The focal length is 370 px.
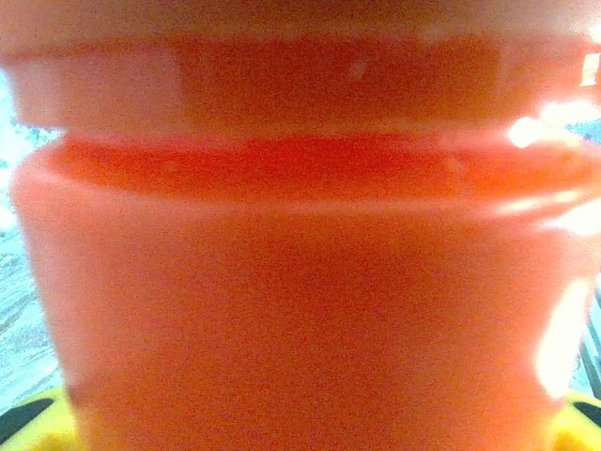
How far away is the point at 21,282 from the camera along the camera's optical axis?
407 mm

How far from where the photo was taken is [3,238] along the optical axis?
0.458m

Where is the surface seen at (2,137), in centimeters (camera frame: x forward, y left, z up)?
(43.7, 36.3, 10.6)

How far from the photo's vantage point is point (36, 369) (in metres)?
0.332

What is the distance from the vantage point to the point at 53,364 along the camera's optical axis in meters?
0.340

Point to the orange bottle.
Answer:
(300, 283)

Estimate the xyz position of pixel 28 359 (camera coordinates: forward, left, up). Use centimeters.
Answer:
(33.9, 25.7, -12.4)

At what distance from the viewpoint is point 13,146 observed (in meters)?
0.453

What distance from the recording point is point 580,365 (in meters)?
0.433

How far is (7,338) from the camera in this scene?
1.154ft

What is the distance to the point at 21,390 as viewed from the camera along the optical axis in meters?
0.316

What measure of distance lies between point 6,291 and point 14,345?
0.078 meters
